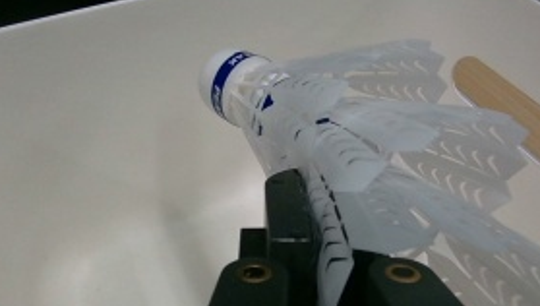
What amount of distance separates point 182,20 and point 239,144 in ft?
0.301

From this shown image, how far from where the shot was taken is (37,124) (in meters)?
0.190

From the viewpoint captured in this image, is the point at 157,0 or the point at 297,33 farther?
the point at 297,33

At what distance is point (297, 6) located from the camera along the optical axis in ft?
0.715

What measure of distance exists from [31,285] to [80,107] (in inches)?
3.86

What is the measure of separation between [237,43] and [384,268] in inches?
6.57

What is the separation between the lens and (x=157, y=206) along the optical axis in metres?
0.261

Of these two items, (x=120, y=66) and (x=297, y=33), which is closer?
(x=120, y=66)

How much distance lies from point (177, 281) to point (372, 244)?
18.8 centimetres

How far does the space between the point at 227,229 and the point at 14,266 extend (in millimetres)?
119

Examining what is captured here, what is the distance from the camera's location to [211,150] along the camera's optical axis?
256 mm

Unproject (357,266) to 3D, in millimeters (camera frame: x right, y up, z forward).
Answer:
(16, -21, 76)

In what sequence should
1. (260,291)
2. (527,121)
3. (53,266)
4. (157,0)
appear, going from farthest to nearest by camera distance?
(53,266) → (527,121) → (157,0) → (260,291)

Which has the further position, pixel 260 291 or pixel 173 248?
pixel 173 248

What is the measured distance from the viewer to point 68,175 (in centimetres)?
21.5

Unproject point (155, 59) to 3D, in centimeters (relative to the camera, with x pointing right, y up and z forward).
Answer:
(-5.3, 4.4, 20.0)

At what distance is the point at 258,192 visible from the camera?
0.287 meters

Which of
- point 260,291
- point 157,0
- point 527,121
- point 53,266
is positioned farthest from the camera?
point 53,266

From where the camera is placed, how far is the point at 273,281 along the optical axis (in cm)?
6.6

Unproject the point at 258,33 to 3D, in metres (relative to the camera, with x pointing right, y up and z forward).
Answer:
(-0.006, 0.060, 0.219)

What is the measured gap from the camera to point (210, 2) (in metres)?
0.195

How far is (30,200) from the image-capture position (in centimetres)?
20.6

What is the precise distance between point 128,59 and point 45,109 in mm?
43
